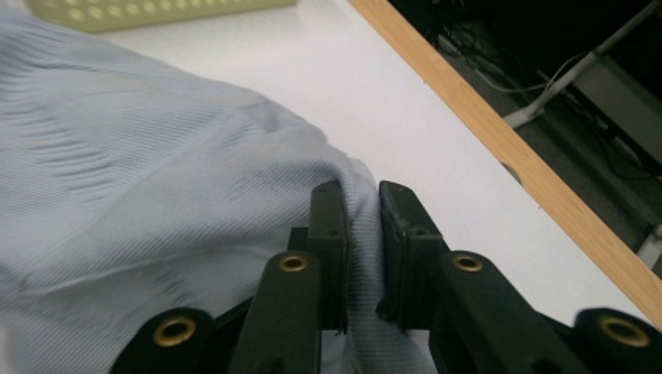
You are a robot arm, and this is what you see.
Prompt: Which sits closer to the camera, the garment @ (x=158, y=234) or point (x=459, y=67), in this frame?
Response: It's the garment @ (x=158, y=234).

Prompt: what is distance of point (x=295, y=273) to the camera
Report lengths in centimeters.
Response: 6.6 cm, roughly.

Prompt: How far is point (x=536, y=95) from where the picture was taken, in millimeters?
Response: Estimated at 1602 mm.

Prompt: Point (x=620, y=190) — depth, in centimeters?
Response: About 156.4 cm from the camera.

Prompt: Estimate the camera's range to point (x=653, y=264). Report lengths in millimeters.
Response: 1336 mm, roughly.

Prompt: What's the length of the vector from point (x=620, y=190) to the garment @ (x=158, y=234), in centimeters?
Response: Looks like 201.7 cm.

